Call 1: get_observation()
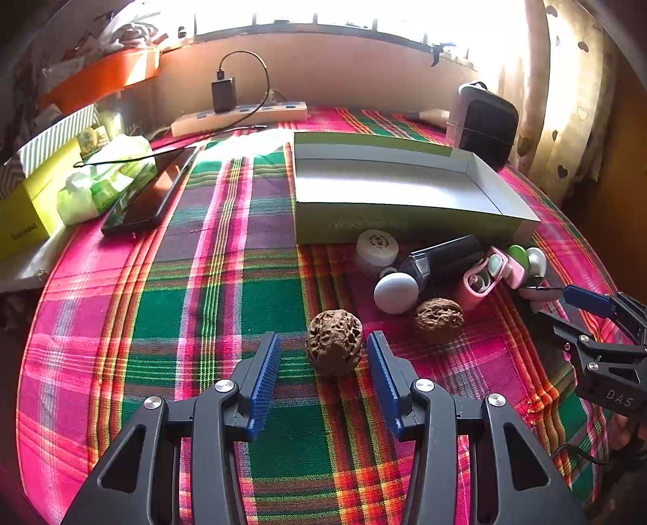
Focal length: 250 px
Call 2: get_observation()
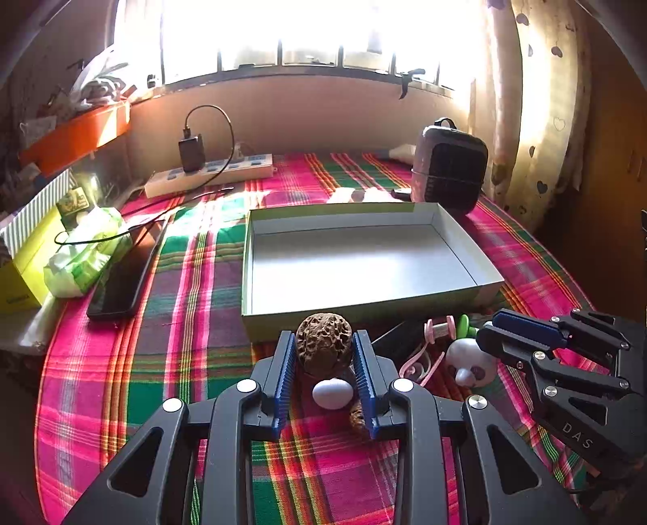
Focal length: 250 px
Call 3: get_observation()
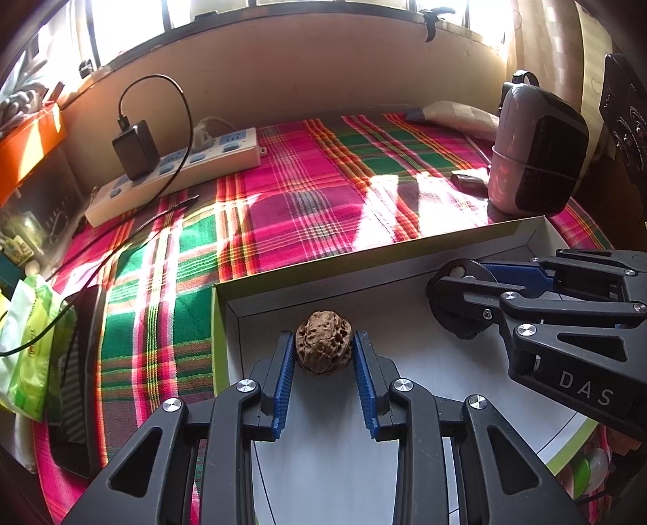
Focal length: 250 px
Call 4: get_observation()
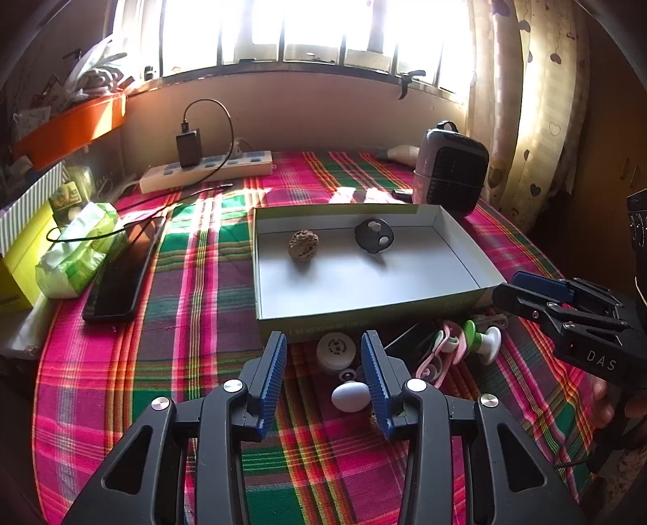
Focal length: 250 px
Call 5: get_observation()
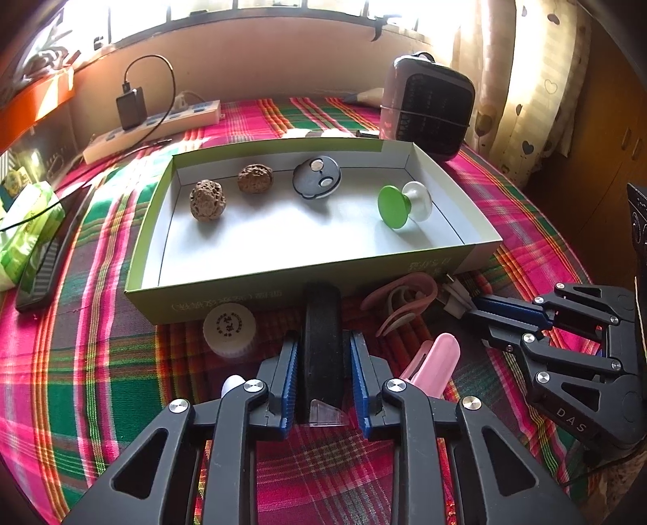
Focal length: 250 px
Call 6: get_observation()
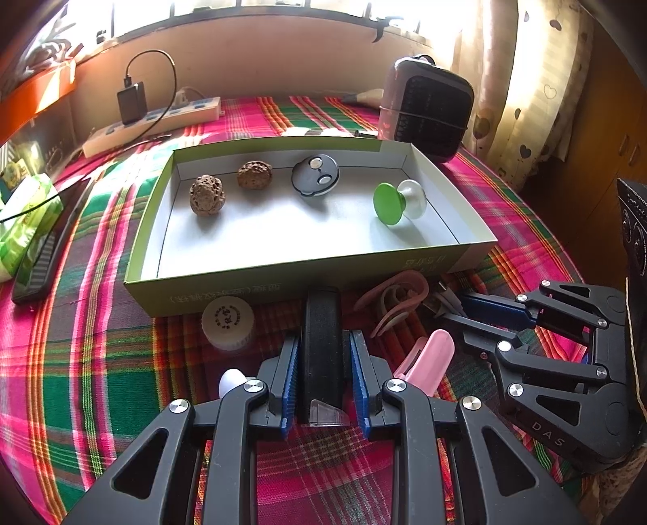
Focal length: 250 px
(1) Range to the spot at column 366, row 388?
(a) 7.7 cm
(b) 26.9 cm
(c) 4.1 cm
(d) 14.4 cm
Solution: a
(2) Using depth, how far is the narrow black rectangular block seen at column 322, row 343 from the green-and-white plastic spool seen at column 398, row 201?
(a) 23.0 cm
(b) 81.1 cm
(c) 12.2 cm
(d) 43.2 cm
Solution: c
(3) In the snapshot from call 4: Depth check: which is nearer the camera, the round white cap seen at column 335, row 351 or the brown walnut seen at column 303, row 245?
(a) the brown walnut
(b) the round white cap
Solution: b
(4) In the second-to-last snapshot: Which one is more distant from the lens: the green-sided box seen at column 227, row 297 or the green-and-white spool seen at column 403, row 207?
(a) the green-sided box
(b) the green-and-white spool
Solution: b
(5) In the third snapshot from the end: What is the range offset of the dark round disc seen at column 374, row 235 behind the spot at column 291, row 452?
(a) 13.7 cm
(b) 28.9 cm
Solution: a
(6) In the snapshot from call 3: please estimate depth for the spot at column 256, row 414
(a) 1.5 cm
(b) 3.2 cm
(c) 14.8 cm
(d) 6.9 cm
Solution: d
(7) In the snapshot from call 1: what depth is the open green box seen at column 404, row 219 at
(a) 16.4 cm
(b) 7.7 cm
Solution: a
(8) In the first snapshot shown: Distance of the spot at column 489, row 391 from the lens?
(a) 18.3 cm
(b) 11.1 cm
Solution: b
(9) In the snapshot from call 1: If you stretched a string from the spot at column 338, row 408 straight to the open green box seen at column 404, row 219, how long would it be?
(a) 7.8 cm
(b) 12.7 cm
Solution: b
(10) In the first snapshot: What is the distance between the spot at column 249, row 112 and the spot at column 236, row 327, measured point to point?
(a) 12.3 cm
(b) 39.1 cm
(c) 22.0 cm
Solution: b
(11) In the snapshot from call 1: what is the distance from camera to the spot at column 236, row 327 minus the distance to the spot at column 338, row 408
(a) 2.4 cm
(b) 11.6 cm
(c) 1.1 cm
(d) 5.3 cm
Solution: a
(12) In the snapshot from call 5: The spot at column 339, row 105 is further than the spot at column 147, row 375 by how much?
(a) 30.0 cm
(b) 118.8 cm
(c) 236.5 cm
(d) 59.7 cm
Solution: a
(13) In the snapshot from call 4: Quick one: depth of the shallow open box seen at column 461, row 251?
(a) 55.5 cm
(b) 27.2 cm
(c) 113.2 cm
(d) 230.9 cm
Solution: b
